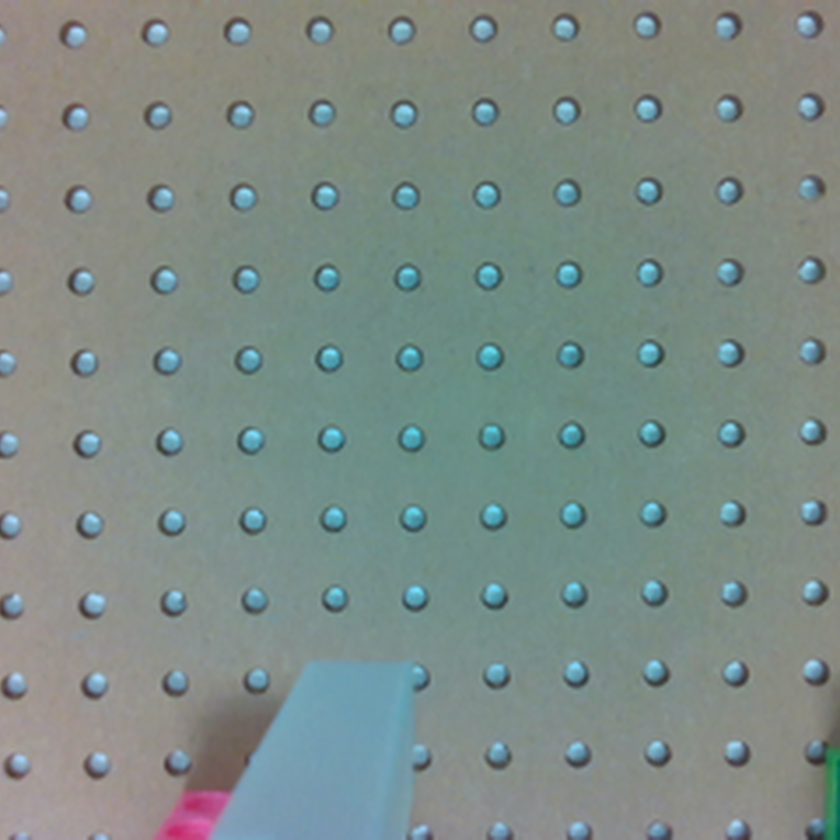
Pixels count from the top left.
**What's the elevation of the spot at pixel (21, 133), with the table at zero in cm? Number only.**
0.0

